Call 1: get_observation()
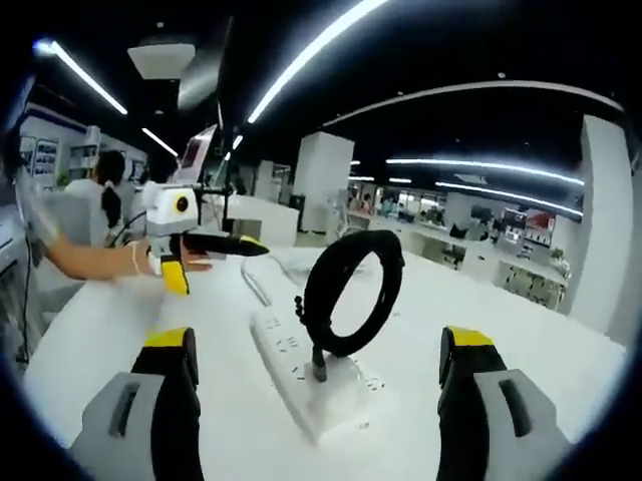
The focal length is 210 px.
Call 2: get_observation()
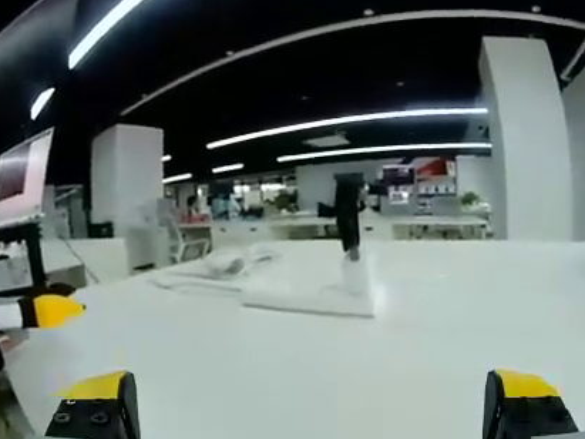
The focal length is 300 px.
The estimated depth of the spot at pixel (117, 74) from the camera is 3.105 meters.
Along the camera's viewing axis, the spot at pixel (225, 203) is 4.805 meters out.
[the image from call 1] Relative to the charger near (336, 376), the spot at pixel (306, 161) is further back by 4.419 meters.
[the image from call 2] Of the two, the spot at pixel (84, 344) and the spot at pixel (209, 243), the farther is the spot at pixel (209, 243).
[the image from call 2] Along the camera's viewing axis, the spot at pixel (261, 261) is 0.773 meters out.
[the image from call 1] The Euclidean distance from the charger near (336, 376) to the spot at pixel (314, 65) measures 3.392 meters.
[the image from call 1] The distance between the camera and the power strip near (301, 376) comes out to 0.175 meters.
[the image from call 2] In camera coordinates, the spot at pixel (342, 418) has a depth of 0.176 meters.
